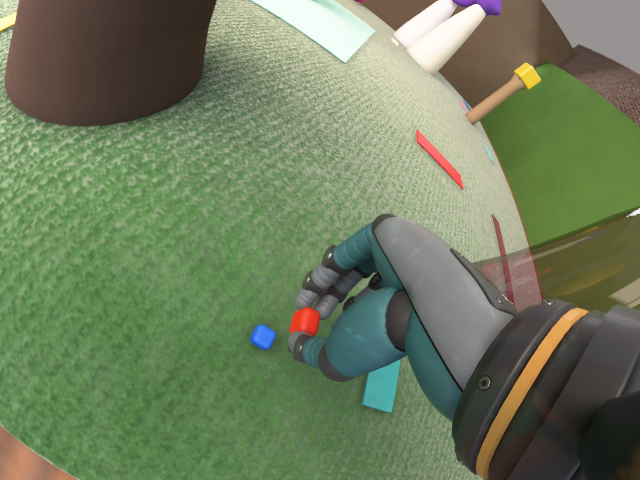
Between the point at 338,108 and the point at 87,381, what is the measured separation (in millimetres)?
590

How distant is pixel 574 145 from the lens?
1.513 meters

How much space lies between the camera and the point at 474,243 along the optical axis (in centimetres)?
66.7

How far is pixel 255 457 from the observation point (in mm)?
192

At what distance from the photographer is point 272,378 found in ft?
0.783

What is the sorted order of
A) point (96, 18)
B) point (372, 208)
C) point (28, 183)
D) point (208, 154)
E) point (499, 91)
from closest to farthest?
point (96, 18) → point (28, 183) → point (208, 154) → point (372, 208) → point (499, 91)

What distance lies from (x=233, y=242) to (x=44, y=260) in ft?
0.618

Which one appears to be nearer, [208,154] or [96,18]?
[96,18]

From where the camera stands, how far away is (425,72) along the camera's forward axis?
158.5 centimetres

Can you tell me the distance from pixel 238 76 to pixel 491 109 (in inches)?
72.96

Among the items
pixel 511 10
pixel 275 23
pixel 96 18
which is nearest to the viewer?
pixel 96 18

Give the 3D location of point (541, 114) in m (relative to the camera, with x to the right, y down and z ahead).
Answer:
(2.174, -1.232, 1.982)

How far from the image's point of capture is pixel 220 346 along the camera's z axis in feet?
0.739

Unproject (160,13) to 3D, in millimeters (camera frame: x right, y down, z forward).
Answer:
(-154, -219, 180)

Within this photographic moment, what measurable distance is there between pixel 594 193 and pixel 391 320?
2.160 meters

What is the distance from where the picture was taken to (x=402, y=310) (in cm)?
9.2

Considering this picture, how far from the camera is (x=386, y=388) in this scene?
0.979 ft

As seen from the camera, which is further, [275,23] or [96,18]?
[275,23]

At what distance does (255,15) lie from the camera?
1.848 feet

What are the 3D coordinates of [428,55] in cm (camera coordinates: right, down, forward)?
(74.5, -126.7, 155.7)

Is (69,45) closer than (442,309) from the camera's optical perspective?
No

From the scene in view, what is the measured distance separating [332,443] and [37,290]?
1.009 feet

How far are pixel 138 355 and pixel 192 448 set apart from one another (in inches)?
3.45
